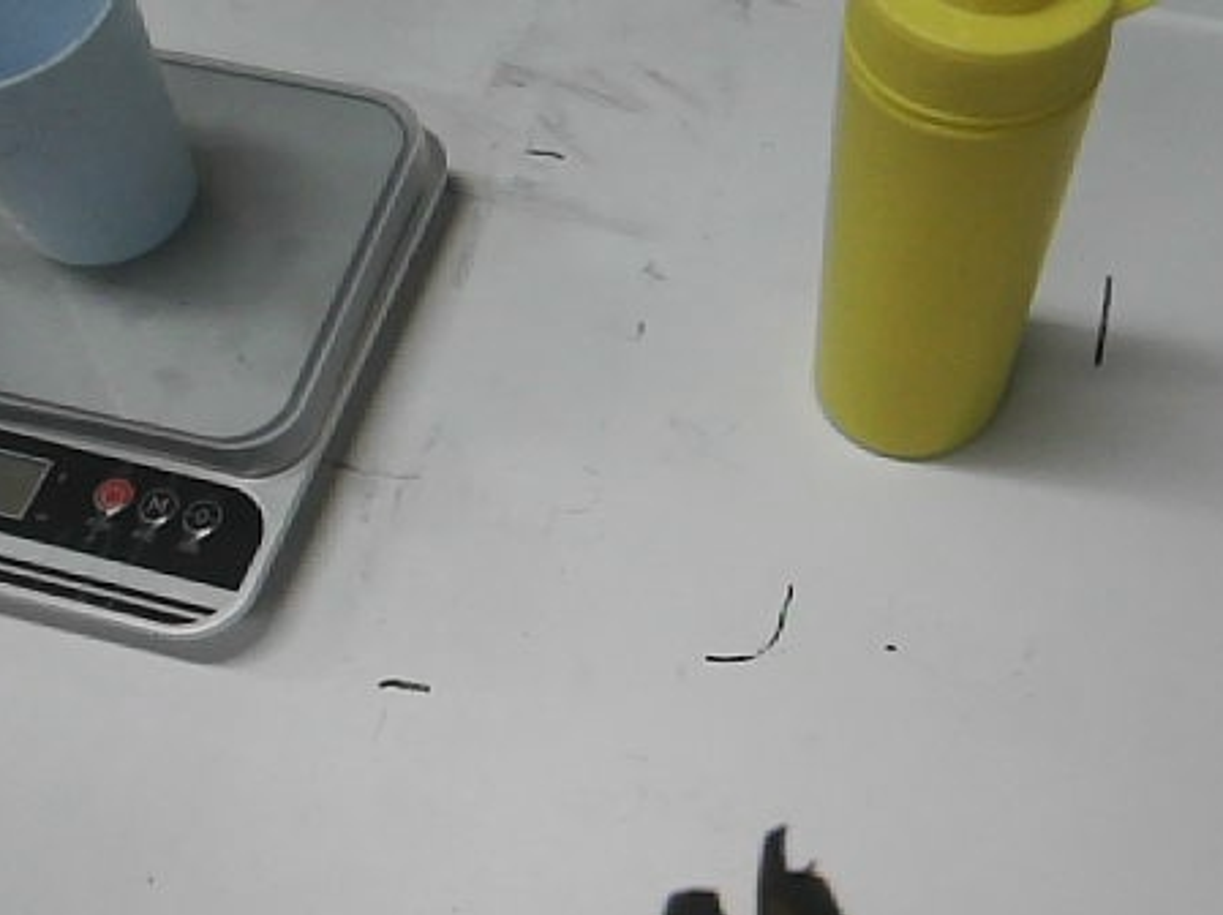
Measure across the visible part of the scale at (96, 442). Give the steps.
Real size ≈ 19.7 cm
Edge pixels: (8, 608), (249, 69)
Size in pixels = √((249 − 8)² + (608 − 69)²) = 590 px
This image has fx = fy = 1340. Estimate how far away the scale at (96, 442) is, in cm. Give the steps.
Distance = focal length × real size / size in pixels = 1340 × 19.7 / 590 = 44.7 cm
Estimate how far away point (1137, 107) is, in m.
0.502
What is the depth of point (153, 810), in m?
0.390
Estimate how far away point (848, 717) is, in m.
0.402
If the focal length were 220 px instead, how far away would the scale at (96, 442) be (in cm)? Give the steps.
Distance = focal length × real size / size in pixels = 220 × 19.7 / 590 = 7.3 cm
